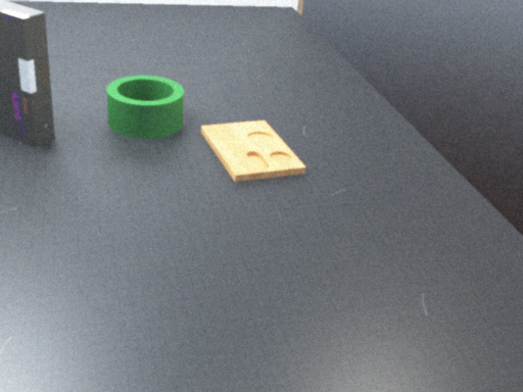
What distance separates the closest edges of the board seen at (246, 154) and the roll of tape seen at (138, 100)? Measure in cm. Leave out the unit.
2.9

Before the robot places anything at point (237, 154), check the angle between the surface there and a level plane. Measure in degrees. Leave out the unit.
0

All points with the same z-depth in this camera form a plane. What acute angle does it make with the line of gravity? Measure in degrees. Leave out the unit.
31

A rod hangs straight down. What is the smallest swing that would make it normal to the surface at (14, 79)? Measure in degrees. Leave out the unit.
90

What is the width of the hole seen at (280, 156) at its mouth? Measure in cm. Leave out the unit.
2.9

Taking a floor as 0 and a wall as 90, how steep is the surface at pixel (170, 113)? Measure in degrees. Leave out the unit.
90

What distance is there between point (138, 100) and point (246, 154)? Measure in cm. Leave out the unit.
15.8

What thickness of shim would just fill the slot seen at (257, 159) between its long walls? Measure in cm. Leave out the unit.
1.9

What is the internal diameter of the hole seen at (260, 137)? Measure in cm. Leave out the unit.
3.6

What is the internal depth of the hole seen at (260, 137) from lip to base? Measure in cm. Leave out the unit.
0.5

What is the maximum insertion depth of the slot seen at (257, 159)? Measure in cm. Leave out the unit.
0.7

